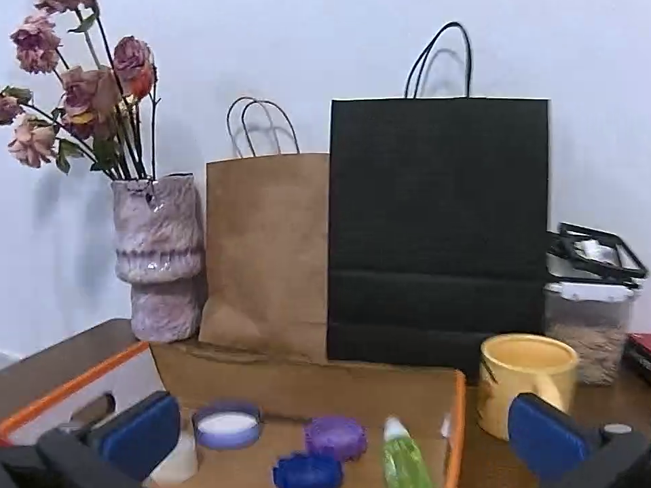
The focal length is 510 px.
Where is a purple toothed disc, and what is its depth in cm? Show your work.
Position in the image: (335, 436)
Edges: (303, 439), (367, 439)
Span in pixels = 367 - 303 = 64 px
Real span ≈ 5.5 cm
Distance from the camera = focal length · real span / span in pixels = 510 · 5.5 / 64 = 43.8 cm
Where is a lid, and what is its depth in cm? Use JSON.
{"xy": [228, 424], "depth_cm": 44.5}
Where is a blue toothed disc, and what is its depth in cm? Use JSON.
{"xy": [308, 475], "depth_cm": 35.9}
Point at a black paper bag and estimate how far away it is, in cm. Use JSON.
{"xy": [438, 229], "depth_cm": 54.7}
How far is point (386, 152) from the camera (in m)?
0.551
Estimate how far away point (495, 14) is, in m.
0.570
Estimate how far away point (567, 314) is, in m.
0.531
